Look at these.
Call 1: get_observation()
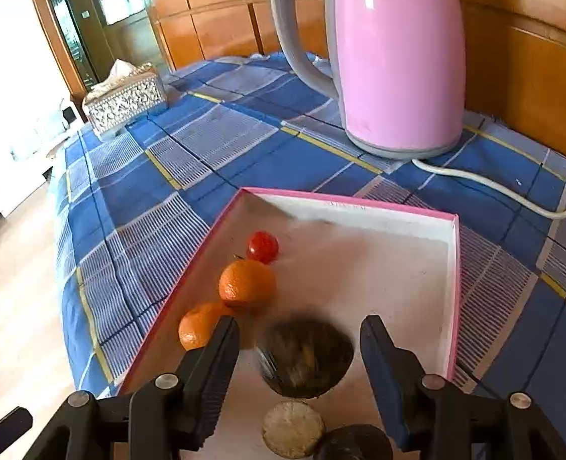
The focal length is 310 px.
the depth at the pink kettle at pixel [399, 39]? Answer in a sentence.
From the look of it, the pink kettle at pixel [399, 39] is 223 mm from the camera.
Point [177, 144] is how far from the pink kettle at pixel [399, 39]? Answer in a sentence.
The actual distance between the pink kettle at pixel [399, 39] and point [177, 144] is close to 354 mm.
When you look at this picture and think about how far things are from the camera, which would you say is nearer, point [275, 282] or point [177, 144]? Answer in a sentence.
In the depth comparison of point [275, 282] and point [177, 144], the closer one is point [275, 282].
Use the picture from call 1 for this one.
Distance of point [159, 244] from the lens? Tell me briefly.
Point [159, 244] sits 297 mm from the camera.
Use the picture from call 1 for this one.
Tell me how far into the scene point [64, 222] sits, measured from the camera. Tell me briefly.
Point [64, 222] is at a depth of 381 mm.
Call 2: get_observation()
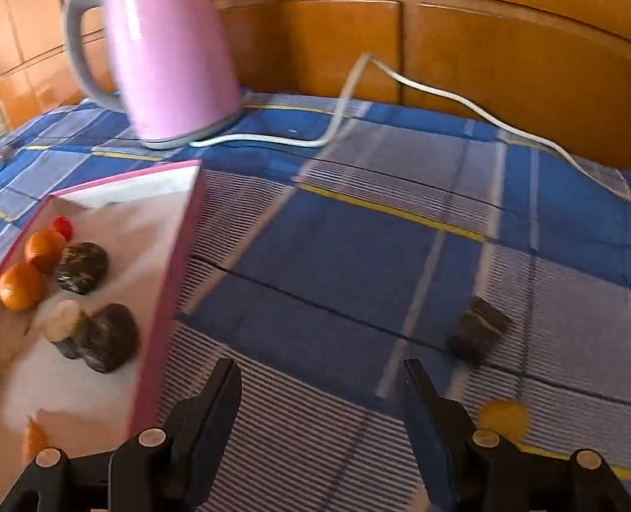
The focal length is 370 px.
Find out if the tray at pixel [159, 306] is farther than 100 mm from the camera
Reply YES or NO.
YES
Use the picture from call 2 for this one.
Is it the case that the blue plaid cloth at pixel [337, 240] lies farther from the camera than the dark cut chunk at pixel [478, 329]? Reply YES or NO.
YES
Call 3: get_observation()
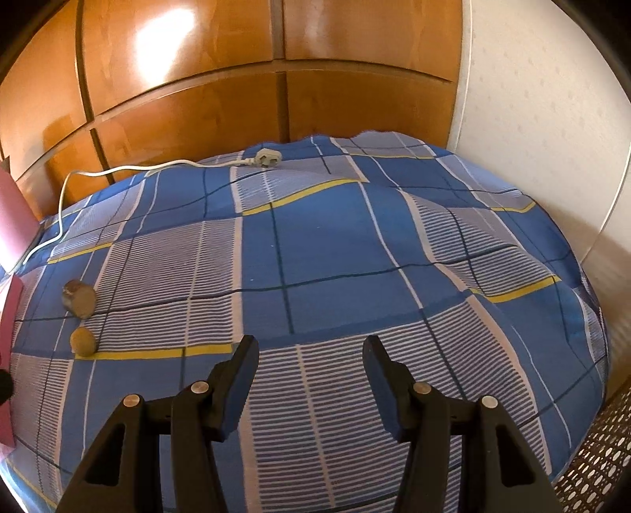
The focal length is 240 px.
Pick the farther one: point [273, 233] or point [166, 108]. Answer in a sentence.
Between point [273, 233] and point [166, 108], the object deeper in the scene is point [166, 108].
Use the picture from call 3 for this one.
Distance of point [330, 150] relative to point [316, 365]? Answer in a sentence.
The direct distance between point [316, 365] and point [330, 150] works out to 352 mm.
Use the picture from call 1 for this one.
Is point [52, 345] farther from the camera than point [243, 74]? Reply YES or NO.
YES
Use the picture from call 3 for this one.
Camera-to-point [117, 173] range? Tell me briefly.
The range from the camera to point [117, 173] is 359 mm.
